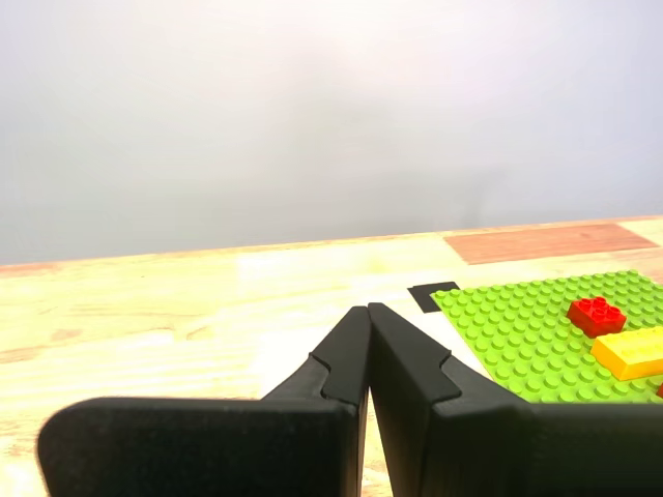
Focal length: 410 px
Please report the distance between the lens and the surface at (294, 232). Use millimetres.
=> About 1093 mm.
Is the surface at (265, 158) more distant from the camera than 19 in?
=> Yes.
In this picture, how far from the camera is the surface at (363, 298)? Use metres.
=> About 0.411 m.
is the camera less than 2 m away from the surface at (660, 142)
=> Yes.
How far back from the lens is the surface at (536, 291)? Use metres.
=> About 0.425 m.
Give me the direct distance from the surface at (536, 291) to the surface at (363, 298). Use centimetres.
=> About 18.4 cm.
